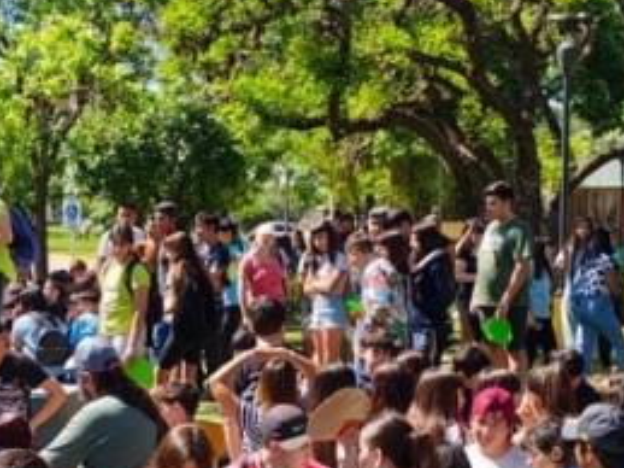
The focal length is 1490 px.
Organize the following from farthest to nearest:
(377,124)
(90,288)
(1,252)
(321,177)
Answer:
(321,177), (377,124), (90,288), (1,252)

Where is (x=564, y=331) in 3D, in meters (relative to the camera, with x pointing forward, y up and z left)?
(16.57, -1.08, -2.73)

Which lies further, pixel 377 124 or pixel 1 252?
pixel 377 124

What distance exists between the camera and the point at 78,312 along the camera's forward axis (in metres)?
13.3

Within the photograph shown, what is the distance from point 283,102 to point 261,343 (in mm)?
17975

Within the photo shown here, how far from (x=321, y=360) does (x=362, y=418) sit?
5.97m

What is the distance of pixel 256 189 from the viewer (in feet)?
129

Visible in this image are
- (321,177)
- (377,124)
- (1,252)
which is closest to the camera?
(1,252)

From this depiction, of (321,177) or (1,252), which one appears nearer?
(1,252)

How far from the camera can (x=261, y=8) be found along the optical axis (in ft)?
76.2

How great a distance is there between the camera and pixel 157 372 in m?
12.6

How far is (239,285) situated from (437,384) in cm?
677

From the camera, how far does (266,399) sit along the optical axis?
6756mm

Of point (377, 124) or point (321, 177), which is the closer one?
point (377, 124)

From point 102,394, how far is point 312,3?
17.3 meters

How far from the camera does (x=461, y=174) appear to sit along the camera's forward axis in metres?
29.4

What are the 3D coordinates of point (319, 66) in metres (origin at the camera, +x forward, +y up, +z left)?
(26.23, 2.89, -0.09)

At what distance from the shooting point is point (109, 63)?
2980cm

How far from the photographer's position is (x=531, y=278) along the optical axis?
1470cm

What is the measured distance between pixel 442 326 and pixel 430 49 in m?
14.2

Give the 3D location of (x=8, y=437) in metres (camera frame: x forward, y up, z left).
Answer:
(6.10, -0.85, 1.27)

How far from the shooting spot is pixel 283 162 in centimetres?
4415

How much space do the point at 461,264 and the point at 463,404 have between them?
842 cm
